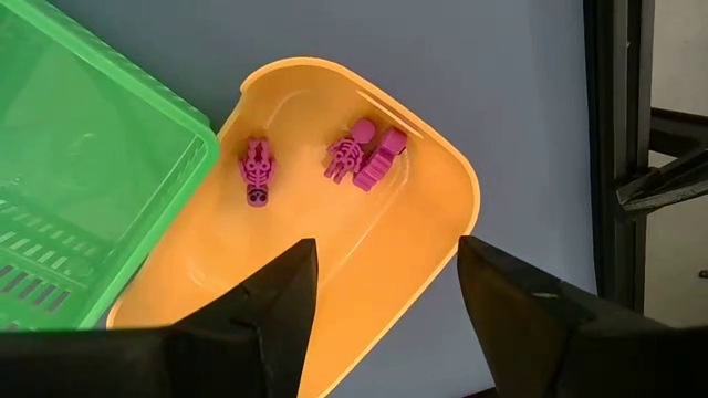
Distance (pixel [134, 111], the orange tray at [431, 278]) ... 15.5 cm
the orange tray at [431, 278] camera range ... 15.3 cm
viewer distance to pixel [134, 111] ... 16.8 cm
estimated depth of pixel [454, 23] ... 17.0 cm
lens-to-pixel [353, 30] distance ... 16.6 cm
